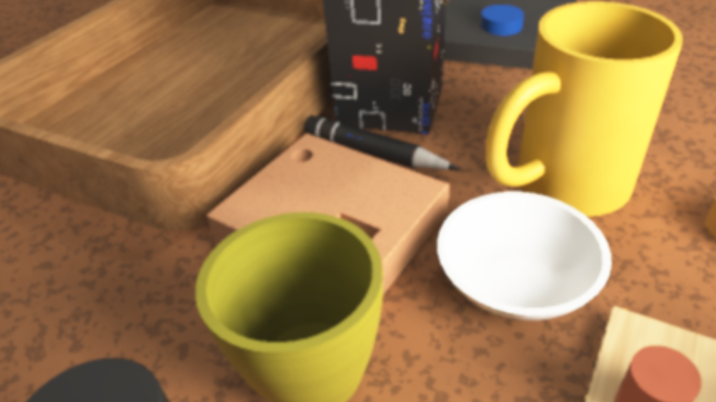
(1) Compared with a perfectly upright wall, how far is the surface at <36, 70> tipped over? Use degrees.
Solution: 0
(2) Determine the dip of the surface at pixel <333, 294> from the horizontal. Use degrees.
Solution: 78
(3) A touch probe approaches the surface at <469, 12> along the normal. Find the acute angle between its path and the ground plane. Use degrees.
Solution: 90
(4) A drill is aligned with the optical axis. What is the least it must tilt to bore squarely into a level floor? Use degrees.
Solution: 49
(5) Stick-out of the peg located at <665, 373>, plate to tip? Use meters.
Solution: 0.026
